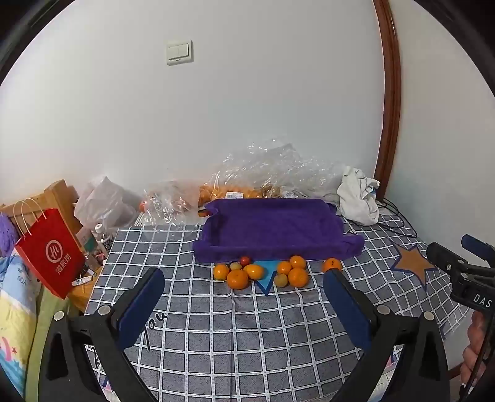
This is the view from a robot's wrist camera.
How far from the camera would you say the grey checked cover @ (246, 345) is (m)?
0.255 m

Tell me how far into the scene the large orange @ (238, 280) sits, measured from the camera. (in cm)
34.6 cm

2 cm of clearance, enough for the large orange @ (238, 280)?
nope

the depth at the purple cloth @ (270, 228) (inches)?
19.8 in

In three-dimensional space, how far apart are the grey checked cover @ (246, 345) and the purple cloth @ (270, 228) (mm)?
311 mm

